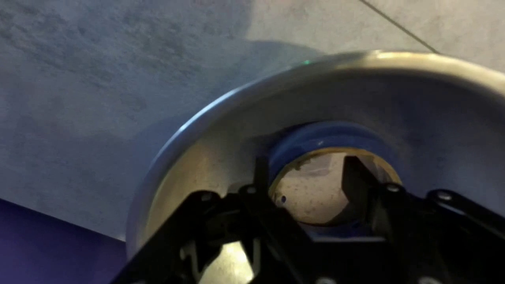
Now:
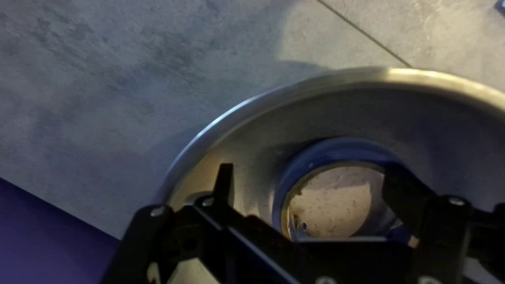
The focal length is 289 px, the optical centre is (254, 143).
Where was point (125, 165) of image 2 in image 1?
[121, 166]
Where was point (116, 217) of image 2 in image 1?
[116, 220]
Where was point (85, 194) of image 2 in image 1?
[80, 200]
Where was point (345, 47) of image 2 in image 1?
[350, 22]
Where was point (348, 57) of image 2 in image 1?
[354, 33]
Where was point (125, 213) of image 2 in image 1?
[126, 215]
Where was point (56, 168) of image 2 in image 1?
[43, 176]
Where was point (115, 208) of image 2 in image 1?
[114, 211]
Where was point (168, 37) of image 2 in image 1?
[155, 23]
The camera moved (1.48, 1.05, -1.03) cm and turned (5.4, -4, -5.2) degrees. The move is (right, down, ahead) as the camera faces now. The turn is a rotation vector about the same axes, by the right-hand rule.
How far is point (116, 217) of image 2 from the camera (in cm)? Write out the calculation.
Same point in image 1: (116, 220)
Lens distortion: small
With the camera's turn undone = (116, 220) rotated by (-5.4, 4, 5.2) degrees = (129, 235)
Disparity in y = 235 - 217 = 18 px
Pixels from centre = 235 - 143 = 92 px
Depth = (focal length * move down - pixels from centre * move ahead) / disparity = (289 * 1.05 - 92 * (-1.03)) / 18 = (303.45 - (-94.76)) / 18 = 398.21 / 18 = 22.1 cm
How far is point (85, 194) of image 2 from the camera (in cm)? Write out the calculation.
Same point in image 1: (80, 200)
Lens distortion: small
With the camera's turn undone = (80, 200) rotated by (-5.4, 4, 5.2) degrees = (98, 211)
Disparity in y = 211 - 194 = 17 px
Pixels from centre = 211 - 143 = 68 px
Depth = (focal length * move down - pixels from centre * move ahead) / disparity = (289 * 1.05 - 68 * (-1.03)) / 17 = (303.45 - (-70.04)) / 17 = 373.49 / 17 = 22.0 cm
